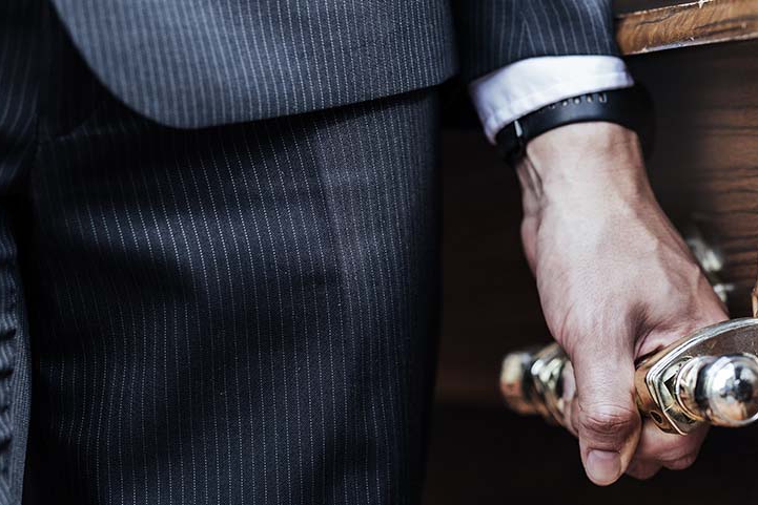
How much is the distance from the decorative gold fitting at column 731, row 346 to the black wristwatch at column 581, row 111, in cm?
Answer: 16.1
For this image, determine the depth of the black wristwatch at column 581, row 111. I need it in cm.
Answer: 81.6
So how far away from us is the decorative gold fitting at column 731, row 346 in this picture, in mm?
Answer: 712
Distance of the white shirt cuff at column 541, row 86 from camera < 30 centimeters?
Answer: No
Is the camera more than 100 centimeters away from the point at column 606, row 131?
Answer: No
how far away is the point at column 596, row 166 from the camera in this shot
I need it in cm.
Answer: 80.9
